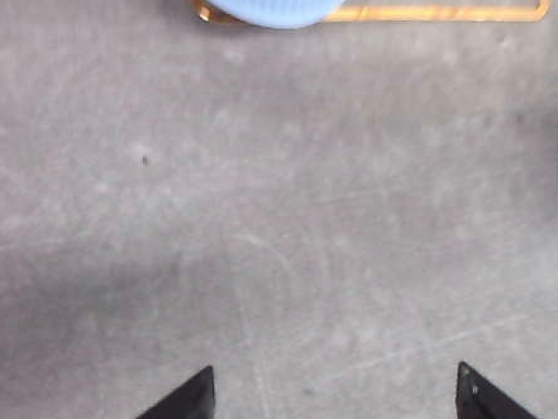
**Question:** How far away does the spot at (156,227) sit from the point where this was shot, in mm? Answer in JSON.
**Answer:** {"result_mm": 251}

**Question:** What's the range from the camera to the spot at (204,181), in mm? Answer in JSON.
**Answer:** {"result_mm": 264}

**Question:** From the viewpoint of this shot, is the spot at (301,236) under 400 mm away? Answer in JSON.
**Answer:** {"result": true}

**Question:** Of the spot at (143,214) and the spot at (413,186), which sits deeper in the scene? Answer in JSON.
**Answer:** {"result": "spot at (413,186)"}

**Question:** Work out how far the spot at (156,227) is from the spot at (143,214). [mm] Answer in JSON.
**Answer:** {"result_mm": 7}

**Question:** what is distance of the spot at (342,396) to the camera
[mm] Answer in JSON.
**Answer:** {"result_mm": 253}

